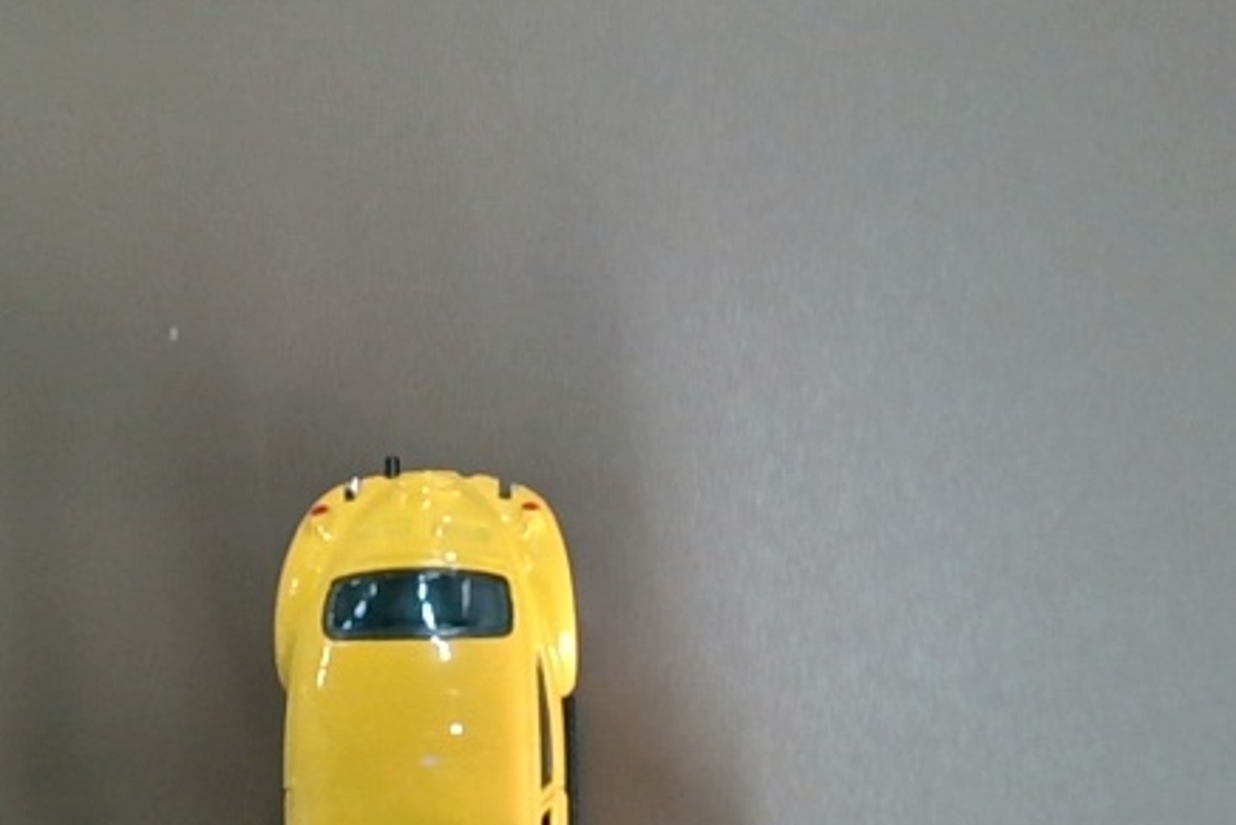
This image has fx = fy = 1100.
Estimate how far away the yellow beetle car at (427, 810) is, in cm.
15.3
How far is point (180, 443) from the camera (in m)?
0.19
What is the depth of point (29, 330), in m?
0.19
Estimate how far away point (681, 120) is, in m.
0.18
